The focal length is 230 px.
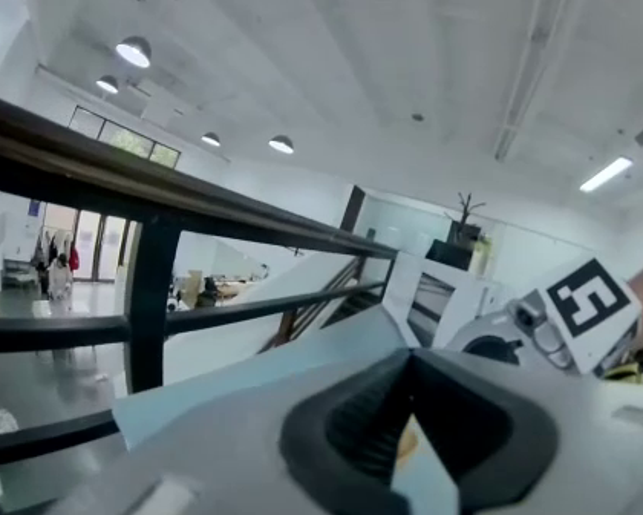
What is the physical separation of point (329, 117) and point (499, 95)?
4.019 m

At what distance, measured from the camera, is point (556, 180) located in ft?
9.072

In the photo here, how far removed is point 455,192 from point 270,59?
4471mm

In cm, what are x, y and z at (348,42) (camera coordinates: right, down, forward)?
(16.3, -317.0, 263.5)

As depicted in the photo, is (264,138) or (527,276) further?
(264,138)

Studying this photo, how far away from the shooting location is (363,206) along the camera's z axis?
21.768ft

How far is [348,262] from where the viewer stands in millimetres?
4803

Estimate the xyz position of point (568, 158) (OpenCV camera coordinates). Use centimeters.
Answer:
(409.6, -167.9, 222.8)

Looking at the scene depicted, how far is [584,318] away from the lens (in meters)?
0.095

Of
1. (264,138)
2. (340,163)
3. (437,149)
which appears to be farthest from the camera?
(264,138)

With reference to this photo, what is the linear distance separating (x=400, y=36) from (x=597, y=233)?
5.012 meters

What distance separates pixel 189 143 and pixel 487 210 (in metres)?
7.887

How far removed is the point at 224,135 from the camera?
709.3 centimetres

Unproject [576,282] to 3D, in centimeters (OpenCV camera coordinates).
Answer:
(19.4, 2.7, 11.0)

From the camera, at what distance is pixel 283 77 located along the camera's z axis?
404.0 cm

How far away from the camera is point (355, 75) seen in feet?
10.777

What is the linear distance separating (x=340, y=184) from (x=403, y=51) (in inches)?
130.76

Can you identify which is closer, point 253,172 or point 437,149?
point 437,149

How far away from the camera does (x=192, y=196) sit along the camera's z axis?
0.315 metres

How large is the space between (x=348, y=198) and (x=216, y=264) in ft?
19.060

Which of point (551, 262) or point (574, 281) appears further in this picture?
point (551, 262)

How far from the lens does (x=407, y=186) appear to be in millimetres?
4484

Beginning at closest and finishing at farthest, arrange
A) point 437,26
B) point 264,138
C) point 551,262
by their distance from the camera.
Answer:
1. point 437,26
2. point 551,262
3. point 264,138
